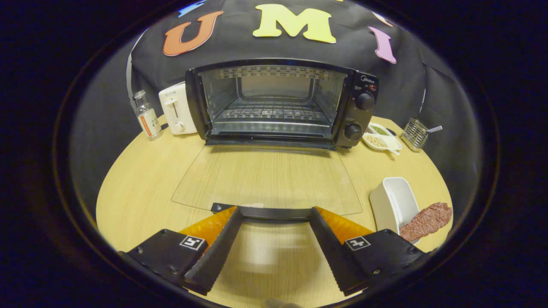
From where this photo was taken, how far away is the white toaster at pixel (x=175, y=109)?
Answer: 10in from the camera.
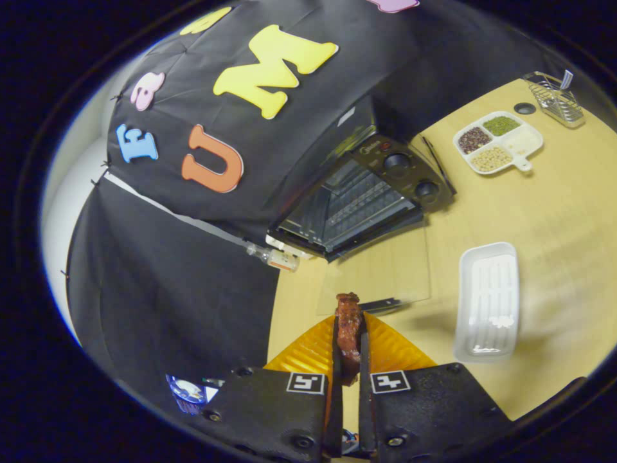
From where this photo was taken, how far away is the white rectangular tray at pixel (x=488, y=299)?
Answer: 6in from the camera.
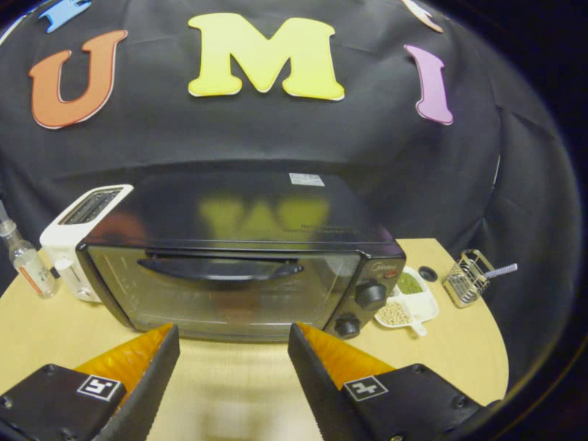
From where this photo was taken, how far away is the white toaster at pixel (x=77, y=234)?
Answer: 9in from the camera.
